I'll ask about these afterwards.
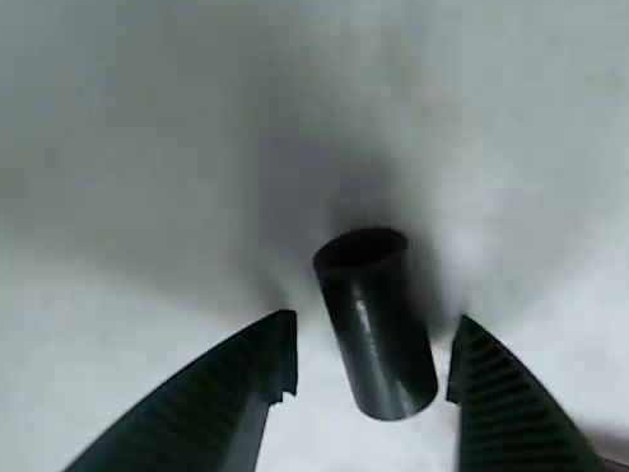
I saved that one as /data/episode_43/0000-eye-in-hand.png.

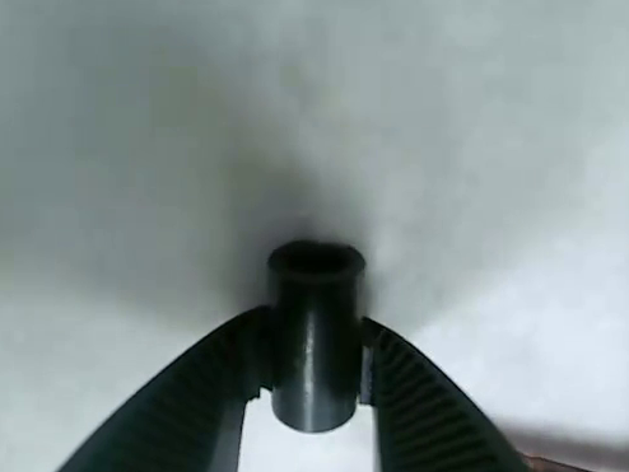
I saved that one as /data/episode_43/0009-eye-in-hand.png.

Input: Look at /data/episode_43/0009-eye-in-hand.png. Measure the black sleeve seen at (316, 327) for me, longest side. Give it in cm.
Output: around 4.0 centimetres
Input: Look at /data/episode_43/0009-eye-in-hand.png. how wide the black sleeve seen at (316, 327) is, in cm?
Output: around 1.7 centimetres
